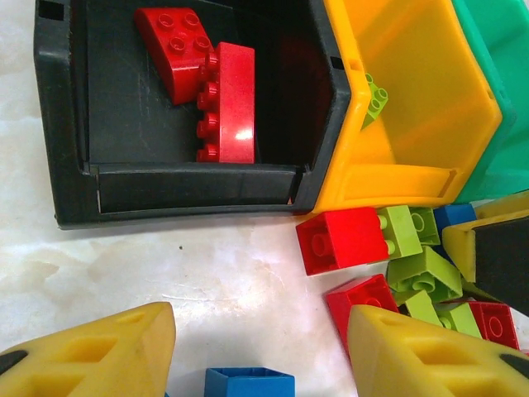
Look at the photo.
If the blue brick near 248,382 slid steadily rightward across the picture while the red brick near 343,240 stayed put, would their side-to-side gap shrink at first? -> yes
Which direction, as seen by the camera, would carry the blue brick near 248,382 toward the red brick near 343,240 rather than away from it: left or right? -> right
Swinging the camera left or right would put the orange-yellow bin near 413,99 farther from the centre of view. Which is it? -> left
